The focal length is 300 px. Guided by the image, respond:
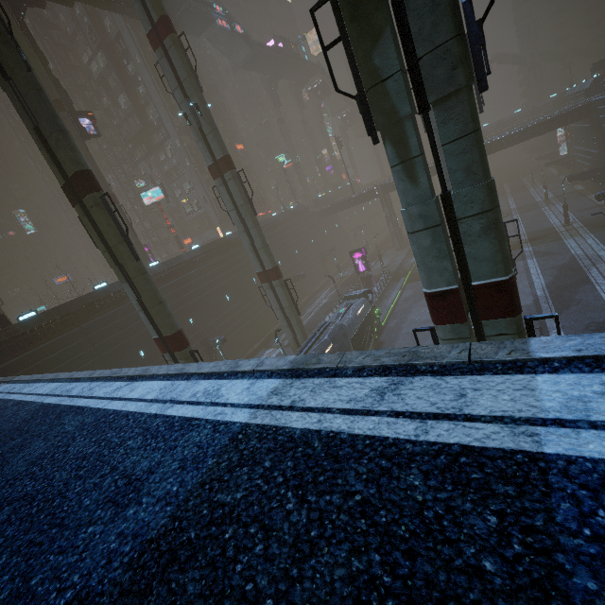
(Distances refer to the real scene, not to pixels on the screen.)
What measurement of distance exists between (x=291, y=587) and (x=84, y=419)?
4.66 m

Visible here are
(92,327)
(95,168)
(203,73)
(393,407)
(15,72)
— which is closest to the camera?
(393,407)

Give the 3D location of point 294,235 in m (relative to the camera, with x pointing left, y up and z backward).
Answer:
(1.35, 11.24, -51.00)

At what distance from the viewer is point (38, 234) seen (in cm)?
6919

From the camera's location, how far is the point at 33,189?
7144 centimetres

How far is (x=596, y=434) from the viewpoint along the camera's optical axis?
1.60 m

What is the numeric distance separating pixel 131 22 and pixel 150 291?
5140 centimetres

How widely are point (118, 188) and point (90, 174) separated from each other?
177 ft

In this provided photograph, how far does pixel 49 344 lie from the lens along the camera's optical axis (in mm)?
22656

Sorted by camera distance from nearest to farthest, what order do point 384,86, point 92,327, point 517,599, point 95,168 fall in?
1. point 517,599
2. point 384,86
3. point 92,327
4. point 95,168

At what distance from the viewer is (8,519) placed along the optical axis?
3016mm

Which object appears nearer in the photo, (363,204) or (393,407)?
(393,407)

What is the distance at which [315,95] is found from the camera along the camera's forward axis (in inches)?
2803

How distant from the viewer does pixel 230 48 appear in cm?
4728

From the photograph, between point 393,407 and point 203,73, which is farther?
point 203,73

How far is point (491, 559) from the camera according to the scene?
4.28 ft

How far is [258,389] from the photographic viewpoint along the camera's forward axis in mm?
3428

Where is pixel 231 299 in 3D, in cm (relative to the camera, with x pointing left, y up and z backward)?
(894, 41, -3788)

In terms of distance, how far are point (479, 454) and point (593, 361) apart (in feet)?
3.60

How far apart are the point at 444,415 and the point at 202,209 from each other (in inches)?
2171

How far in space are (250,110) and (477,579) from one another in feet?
256

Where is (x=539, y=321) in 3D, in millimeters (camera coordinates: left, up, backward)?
(-17002, -1391, -21719)
